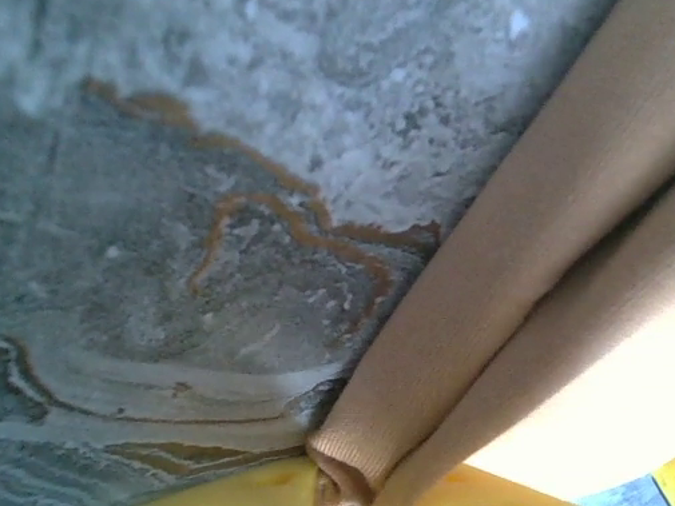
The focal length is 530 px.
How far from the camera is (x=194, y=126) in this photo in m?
0.041

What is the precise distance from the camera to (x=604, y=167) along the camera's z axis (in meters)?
0.055

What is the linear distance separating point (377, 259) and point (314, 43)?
0.027m

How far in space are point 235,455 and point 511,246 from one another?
0.158 ft

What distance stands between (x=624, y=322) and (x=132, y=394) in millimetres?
57

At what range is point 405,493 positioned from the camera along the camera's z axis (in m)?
0.072

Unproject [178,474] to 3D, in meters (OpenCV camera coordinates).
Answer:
(-0.022, 0.031, 0.071)

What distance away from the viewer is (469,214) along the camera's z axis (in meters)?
0.061

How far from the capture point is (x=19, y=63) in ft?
0.112

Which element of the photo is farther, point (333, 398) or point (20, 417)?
point (333, 398)

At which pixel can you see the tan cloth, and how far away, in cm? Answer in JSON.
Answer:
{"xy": [583, 253], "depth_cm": 6.2}

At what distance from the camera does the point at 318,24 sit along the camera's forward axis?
0.040m

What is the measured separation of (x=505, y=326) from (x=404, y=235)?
0.72 inches

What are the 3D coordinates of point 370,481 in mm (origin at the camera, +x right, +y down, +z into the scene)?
(5, 34, 76)

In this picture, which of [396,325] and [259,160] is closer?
[259,160]

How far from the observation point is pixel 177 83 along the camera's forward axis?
3.8cm

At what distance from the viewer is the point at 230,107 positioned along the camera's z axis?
1.61 inches

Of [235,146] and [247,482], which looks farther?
[247,482]
